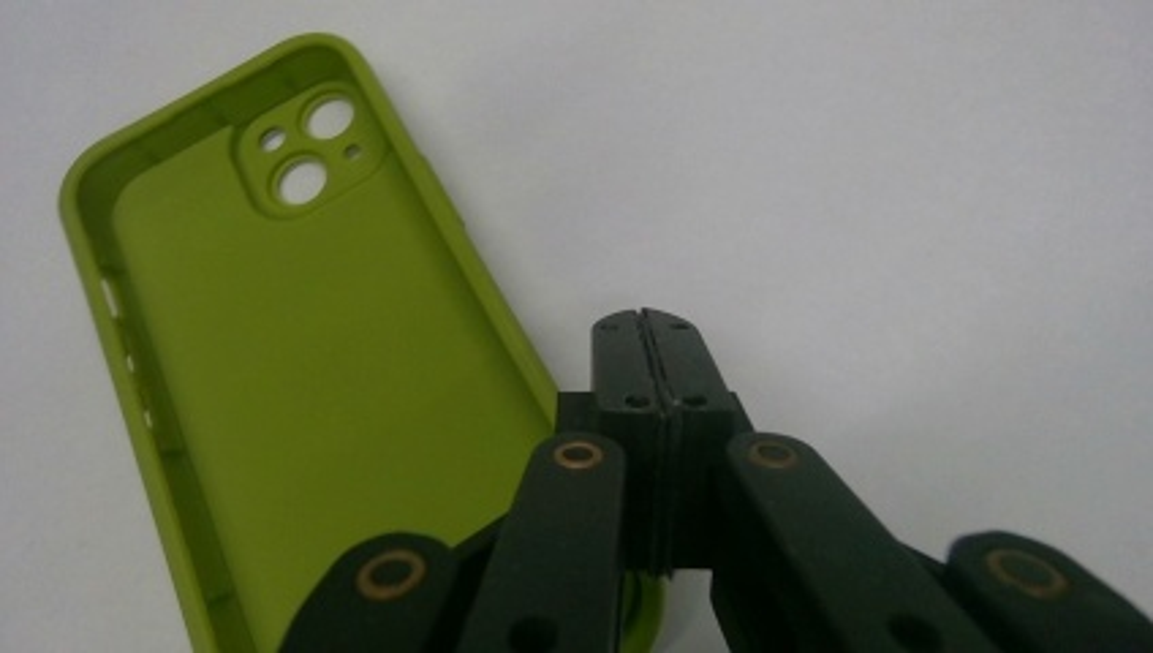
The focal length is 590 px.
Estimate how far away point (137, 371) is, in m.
0.129
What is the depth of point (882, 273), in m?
0.119
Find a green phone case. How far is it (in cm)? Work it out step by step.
Position in the image: (333, 384)
Opposite edges: (128, 429), (466, 236)
Size in pixels = √((466 - 128)² + (429 - 236)²) = 389 px
True size ≈ 8.2 cm
Depth = focal length · true size / size in pixels = 590 · 8.2 / 389 = 12.4 cm
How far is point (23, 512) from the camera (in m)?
0.124
